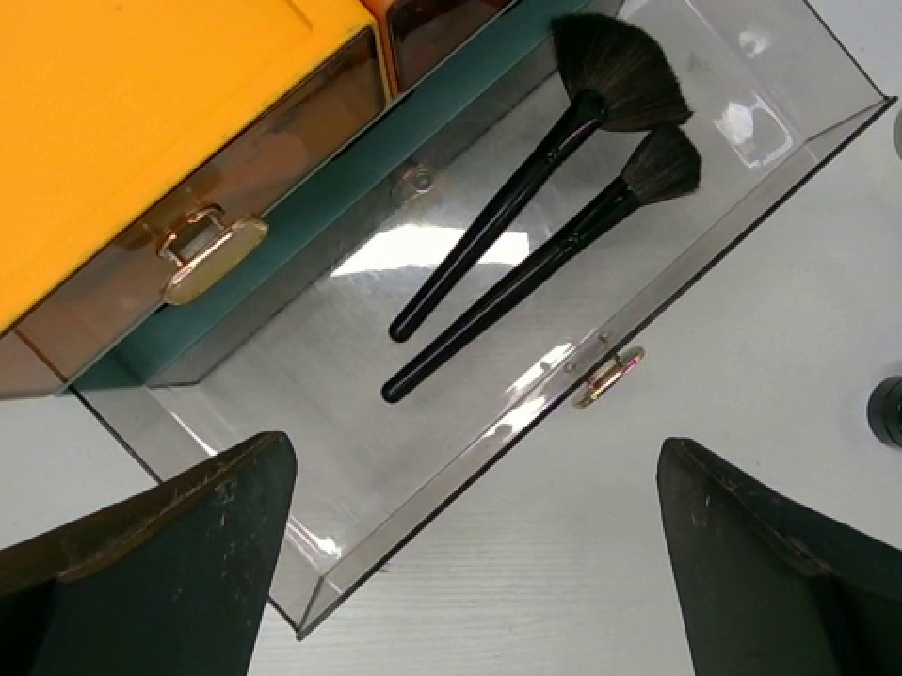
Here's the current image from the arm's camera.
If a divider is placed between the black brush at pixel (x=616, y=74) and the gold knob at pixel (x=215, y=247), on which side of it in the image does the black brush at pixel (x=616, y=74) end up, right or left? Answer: Right.
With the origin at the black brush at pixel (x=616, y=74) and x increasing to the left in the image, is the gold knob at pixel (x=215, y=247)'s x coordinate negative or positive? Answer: Positive.
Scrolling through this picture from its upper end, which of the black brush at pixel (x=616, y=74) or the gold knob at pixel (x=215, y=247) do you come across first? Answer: The black brush.
